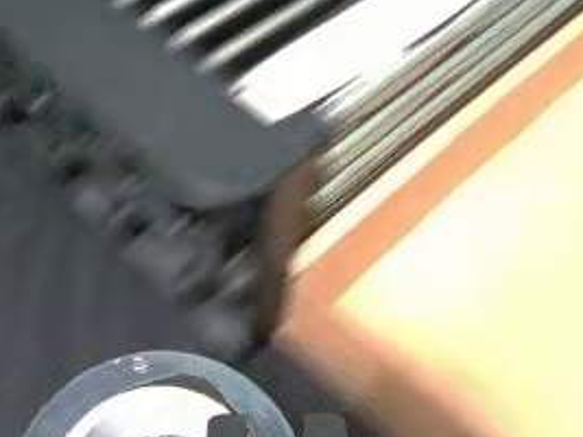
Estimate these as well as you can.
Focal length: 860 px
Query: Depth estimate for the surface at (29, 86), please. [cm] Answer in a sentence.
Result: The estimated depth of the surface at (29, 86) from the camera is 27.8 centimeters.
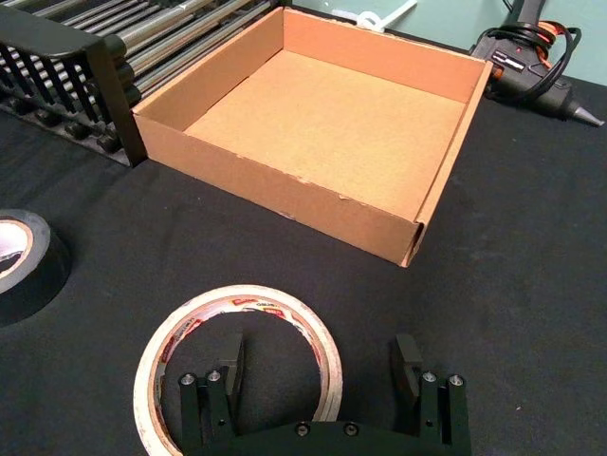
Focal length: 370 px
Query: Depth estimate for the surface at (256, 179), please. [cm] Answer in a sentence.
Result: The estimated depth of the surface at (256, 179) from the camera is 22.6 centimeters.
